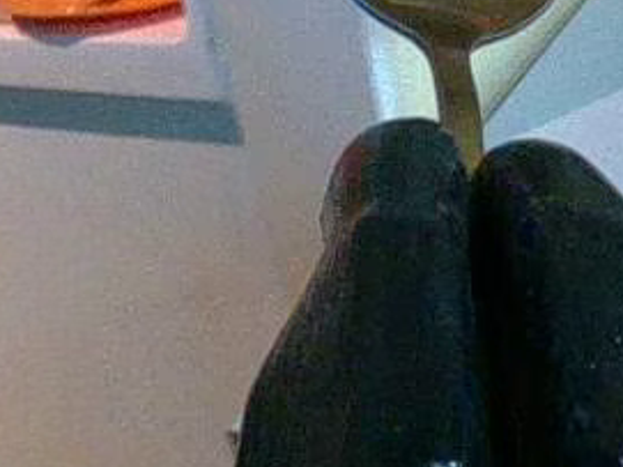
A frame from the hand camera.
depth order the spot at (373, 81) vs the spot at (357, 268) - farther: the spot at (373, 81)
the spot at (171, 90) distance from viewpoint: 20 in
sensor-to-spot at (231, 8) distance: 17 in
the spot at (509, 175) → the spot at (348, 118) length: 14 in
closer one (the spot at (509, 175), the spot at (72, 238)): the spot at (509, 175)
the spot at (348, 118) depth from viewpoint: 17 in
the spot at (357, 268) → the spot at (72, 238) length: 24 in
